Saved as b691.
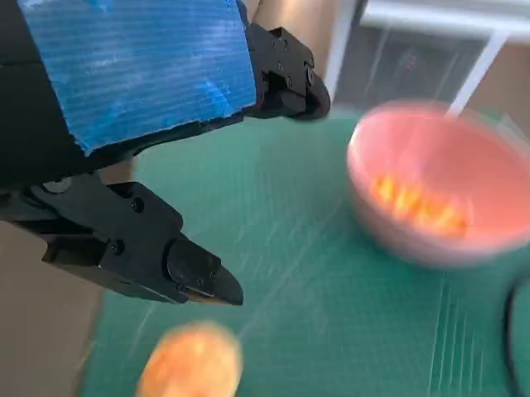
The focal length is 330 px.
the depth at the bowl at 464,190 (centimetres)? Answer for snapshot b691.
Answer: Around 38.9 cm.
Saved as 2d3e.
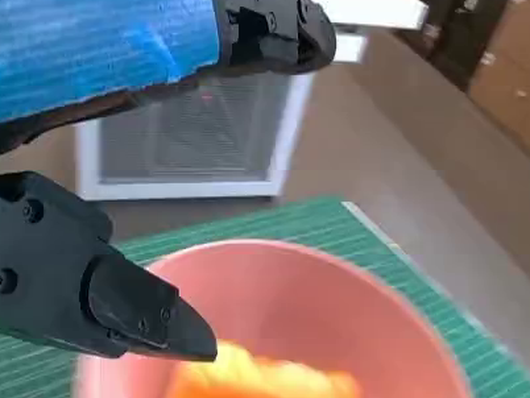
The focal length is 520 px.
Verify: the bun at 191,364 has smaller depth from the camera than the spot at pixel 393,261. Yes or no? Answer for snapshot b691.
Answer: Yes.
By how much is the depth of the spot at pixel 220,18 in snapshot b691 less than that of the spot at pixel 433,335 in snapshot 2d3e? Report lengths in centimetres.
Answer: 24.0 cm.
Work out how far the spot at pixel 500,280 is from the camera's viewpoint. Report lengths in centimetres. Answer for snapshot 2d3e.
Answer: Around 161.6 cm.
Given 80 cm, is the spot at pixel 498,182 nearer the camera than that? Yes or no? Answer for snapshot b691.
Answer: Yes.
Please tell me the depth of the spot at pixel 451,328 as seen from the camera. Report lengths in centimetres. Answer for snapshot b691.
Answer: Around 31.2 cm.
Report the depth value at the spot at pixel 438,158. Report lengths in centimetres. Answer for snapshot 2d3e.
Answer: Around 218.9 cm.
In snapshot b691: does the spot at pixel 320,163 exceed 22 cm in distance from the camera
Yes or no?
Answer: Yes.
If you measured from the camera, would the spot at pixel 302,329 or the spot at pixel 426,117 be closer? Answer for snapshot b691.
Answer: The spot at pixel 302,329.
